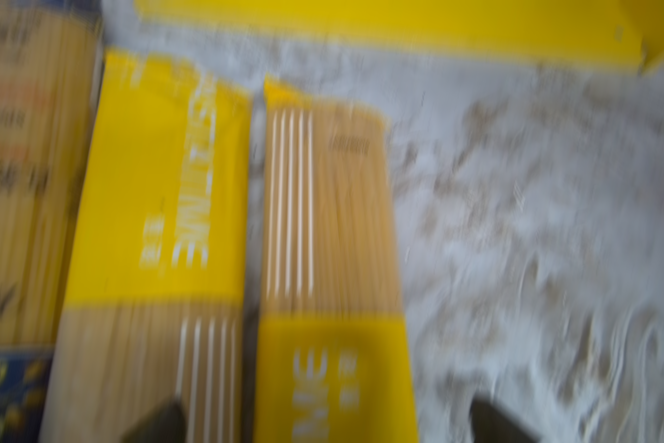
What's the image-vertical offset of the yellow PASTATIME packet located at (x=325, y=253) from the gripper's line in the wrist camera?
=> Relative to where the jaws point in the wrist view, the yellow PASTATIME packet located at (x=325, y=253) is 22 mm up.
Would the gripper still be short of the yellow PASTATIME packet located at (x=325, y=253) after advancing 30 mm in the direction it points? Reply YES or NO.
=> YES.
